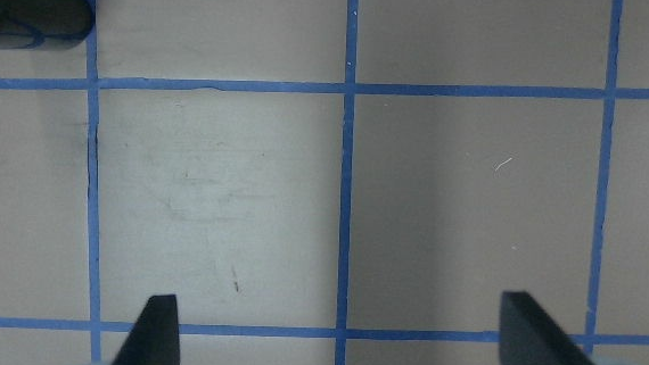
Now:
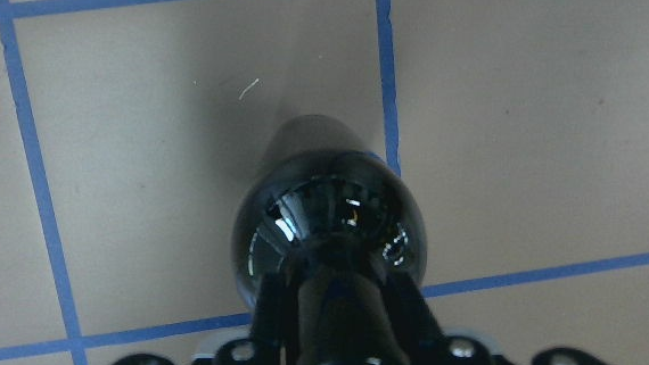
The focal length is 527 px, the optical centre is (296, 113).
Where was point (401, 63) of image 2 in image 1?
[615, 161]
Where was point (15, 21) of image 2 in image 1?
[356, 95]
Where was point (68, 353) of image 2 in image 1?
[332, 340]
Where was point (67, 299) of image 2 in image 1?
[342, 298]
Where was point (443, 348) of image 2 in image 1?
on the gripper
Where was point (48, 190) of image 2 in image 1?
[348, 215]
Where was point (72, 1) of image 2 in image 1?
[396, 88]
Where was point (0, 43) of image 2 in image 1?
[342, 109]
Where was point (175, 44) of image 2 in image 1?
[459, 126]
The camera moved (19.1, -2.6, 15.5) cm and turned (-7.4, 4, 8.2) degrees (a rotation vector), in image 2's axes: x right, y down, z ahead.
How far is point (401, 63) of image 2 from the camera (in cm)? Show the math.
In image 1: (615, 161)
Lens distortion: small
With the camera's turn undone = (615, 161) rotated by (7.4, -4, -8.2) degrees = (566, 51)
Parallax in x = 566 − 401 = 165 px
Pixels from centre = 566 − 296 = 270 px
Depth = (focal length × move right − pixels from centre × move ahead) ÷ parallax = (527 × 19.1 − 270 × 15.5) ÷ 165 = (10065.7 − 4185) ÷ 165 = 5880.7 ÷ 165 = 35.6 cm
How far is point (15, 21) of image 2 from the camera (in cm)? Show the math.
In image 1: (356, 95)
Lens distortion: small
With the camera's turn undone = (356, 95) rotated by (7.4, -4, -8.2) degrees = (312, 21)
Parallax in x = 312 − 15 = 297 px
Pixels from centre = 312 − 296 = 16 px
Depth = (focal length × move right − pixels from centre × move ahead) ÷ parallax = (527 × 19.1 − 16 × 15.5) ÷ 297 = (10065.7 − 248) ÷ 297 = 9817.7 ÷ 297 = 33.1 cm
